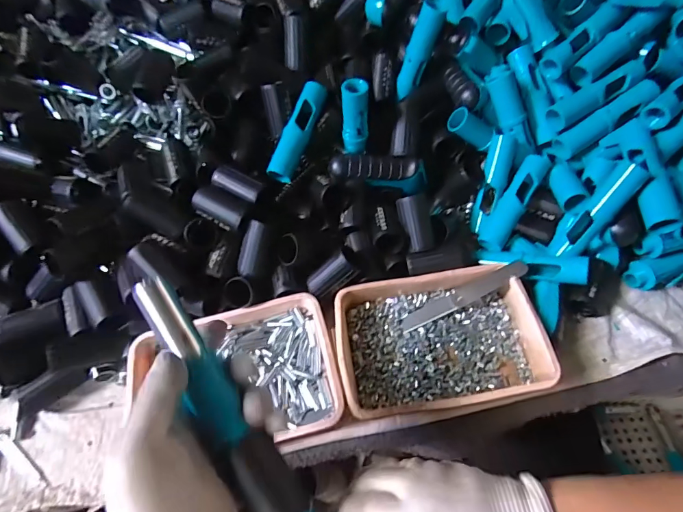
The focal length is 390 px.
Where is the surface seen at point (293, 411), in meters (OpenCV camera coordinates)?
(-0.047, 0.153, 0.383)

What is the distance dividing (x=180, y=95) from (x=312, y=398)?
0.40 meters

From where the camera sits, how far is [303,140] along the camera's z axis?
1.502 feet

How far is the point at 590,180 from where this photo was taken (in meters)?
0.45

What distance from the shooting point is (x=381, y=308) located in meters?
0.45

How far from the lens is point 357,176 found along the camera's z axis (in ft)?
1.52

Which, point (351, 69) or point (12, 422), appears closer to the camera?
point (12, 422)

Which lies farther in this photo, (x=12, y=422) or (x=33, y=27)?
(x=33, y=27)

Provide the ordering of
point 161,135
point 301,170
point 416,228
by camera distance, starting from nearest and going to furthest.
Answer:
point 416,228 → point 301,170 → point 161,135

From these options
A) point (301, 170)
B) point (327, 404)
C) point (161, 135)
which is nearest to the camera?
point (327, 404)

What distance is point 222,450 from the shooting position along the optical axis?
237mm

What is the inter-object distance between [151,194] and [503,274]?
1.370 ft

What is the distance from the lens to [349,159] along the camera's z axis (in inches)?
18.14

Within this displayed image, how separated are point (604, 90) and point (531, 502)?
0.45m

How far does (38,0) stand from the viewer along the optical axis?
512mm

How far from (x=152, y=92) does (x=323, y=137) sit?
0.22 metres

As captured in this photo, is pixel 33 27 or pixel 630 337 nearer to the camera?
pixel 630 337

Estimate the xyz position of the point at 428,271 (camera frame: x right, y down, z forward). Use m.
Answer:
(0.096, 0.017, 0.431)

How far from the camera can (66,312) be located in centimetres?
41.0

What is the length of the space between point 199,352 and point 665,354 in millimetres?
446

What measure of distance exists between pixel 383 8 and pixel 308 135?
188 mm

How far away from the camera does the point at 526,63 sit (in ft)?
1.59

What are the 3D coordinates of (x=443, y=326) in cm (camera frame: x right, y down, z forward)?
(11.2, 7.7, 42.7)
